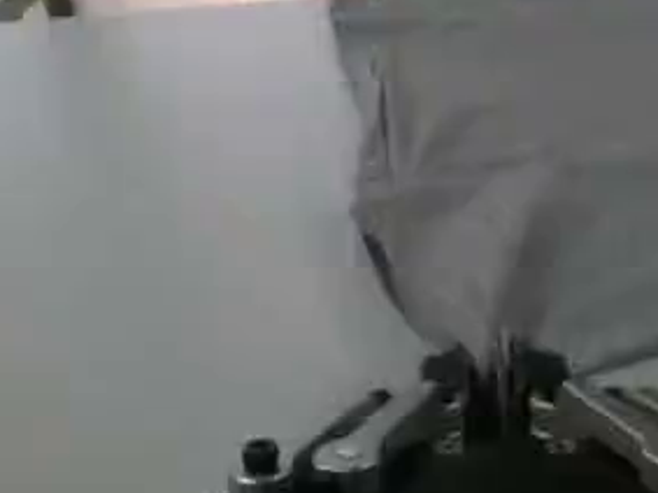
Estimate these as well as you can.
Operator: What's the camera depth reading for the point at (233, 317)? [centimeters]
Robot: 27 cm.
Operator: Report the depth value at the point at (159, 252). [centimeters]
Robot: Roughly 31 cm.
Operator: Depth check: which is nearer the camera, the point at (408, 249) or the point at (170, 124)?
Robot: The point at (408, 249) is nearer.
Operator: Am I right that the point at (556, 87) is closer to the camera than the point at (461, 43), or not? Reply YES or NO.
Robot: YES
